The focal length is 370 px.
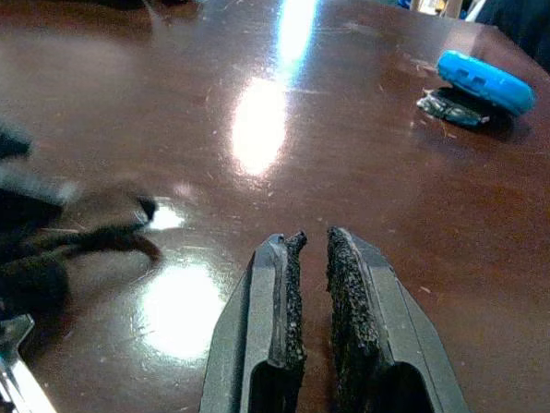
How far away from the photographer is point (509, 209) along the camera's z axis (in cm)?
19.9

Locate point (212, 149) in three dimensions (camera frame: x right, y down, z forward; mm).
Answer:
(-33, -31, 199)

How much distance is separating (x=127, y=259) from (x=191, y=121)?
10.6cm

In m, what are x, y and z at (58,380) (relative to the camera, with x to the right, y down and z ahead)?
(-0.060, 0.048, 0.105)

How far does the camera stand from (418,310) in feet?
0.257

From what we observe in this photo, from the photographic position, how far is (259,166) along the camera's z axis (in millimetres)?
194

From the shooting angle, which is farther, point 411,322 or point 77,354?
point 77,354

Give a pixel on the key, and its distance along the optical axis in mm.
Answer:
(10, 379), 102 mm

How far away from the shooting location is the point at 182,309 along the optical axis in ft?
0.413

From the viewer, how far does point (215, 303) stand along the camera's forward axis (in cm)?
12.9

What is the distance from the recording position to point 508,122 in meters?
0.288

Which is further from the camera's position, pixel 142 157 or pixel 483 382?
pixel 142 157

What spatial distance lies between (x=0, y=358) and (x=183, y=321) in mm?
50

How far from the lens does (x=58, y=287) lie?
124 millimetres

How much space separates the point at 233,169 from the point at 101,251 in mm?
75

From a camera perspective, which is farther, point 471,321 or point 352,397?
point 471,321

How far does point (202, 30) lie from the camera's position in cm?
34.1
